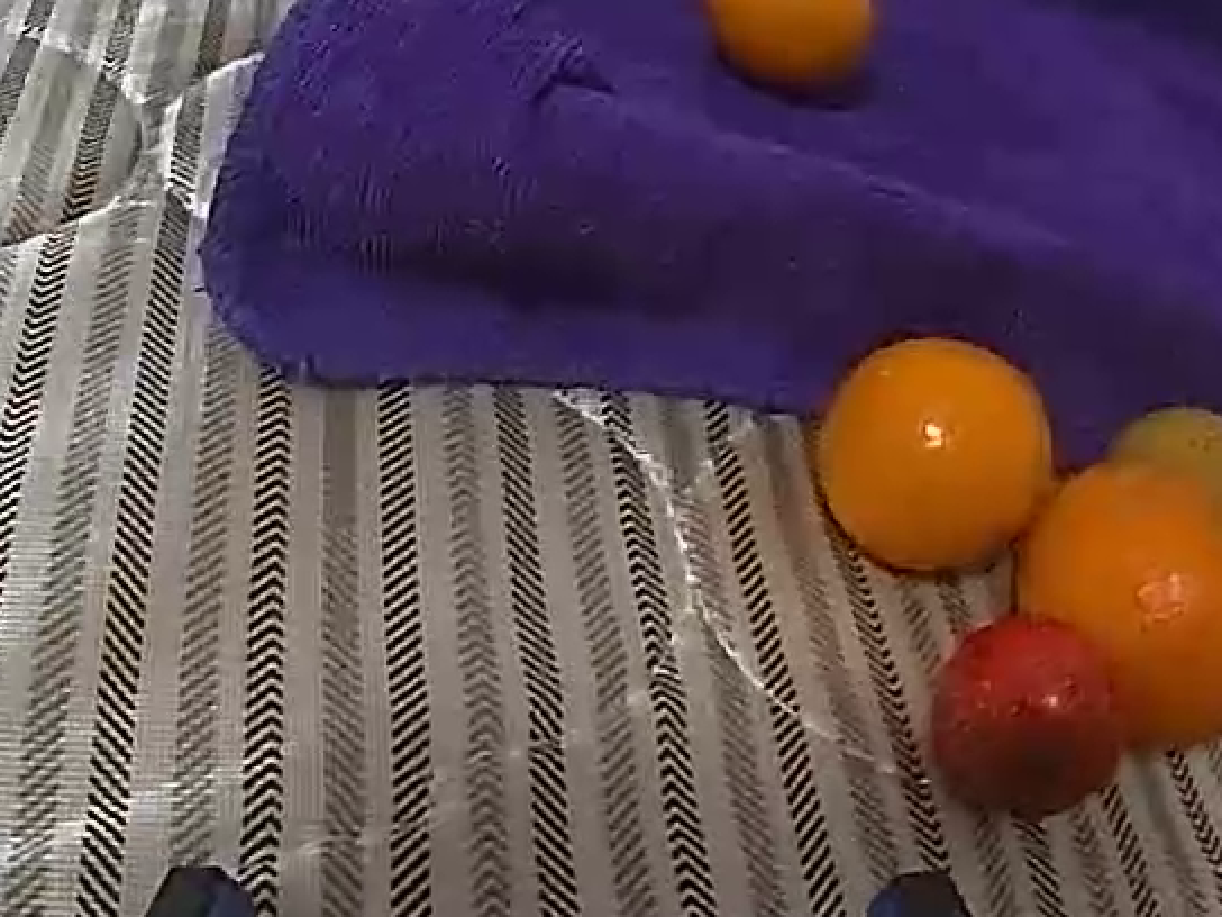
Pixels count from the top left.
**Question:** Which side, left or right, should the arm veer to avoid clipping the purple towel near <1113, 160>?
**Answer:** left

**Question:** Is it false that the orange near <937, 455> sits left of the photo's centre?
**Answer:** yes

